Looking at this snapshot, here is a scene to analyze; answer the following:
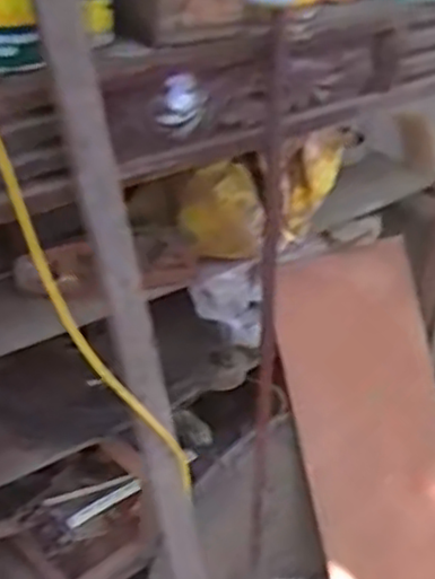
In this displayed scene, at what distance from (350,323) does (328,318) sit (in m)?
0.062

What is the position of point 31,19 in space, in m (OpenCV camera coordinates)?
(-0.194, -0.277, 0.856)

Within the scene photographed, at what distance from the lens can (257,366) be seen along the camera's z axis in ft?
4.622

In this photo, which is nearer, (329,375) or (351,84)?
(351,84)

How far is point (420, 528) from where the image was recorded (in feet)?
5.078

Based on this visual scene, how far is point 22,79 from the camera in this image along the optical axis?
85.4cm

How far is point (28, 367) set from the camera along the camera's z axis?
117.8cm

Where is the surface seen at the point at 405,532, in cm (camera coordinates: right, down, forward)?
(38.1, 49.2, 153.9)

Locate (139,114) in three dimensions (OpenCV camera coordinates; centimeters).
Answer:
(-9.4, -20.9, 98.1)

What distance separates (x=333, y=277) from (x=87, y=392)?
0.512m

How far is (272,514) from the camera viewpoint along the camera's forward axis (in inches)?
57.86

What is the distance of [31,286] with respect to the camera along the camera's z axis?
1162mm

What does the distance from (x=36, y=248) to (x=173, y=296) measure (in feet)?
1.092

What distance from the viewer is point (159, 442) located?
1.042m

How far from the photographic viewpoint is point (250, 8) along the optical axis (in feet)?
3.377

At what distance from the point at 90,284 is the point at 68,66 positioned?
36.9cm

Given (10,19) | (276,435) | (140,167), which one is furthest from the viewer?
(276,435)

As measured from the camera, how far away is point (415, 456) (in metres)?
1.566

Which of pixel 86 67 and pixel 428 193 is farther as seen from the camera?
pixel 428 193

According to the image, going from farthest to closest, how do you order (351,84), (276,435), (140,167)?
(276,435)
(351,84)
(140,167)

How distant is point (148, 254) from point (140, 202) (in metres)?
0.118

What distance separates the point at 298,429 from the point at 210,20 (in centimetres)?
75.4

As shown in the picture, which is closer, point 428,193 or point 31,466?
point 31,466
